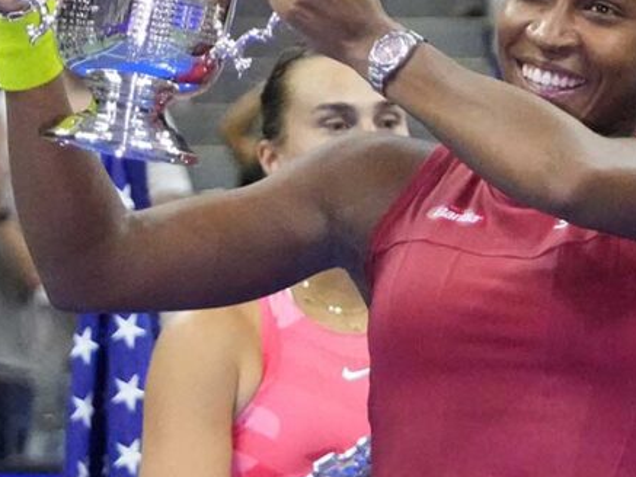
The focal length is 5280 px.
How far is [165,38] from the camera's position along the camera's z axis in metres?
4.58

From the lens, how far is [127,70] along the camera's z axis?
15.1 ft

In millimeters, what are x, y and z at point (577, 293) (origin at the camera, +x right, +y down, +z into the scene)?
(227, 48, 4623)

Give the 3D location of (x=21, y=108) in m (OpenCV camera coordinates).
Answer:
(-0.27, -0.12, 4.87)

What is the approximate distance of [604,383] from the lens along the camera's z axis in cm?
460

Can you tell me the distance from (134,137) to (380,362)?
0.33 m

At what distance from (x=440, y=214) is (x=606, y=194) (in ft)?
1.37

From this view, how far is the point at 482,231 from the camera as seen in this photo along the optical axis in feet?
15.5

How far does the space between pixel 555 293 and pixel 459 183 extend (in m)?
0.29

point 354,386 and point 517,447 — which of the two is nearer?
point 517,447

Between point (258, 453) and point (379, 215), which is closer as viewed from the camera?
point (379, 215)

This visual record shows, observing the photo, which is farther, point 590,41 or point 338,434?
point 338,434

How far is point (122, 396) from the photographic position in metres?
7.53

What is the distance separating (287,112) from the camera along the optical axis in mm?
6936

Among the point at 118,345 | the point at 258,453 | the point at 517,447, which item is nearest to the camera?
the point at 517,447

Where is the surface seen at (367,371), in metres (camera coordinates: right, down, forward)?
(0.06, 0.16, 6.23)

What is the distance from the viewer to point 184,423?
592 cm

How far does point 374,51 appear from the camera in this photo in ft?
14.1

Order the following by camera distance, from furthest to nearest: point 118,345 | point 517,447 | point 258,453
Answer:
1. point 118,345
2. point 258,453
3. point 517,447

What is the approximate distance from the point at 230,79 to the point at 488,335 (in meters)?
12.9

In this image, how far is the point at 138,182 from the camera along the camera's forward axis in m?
7.62

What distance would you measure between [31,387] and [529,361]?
7453 mm

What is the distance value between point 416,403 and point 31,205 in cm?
51
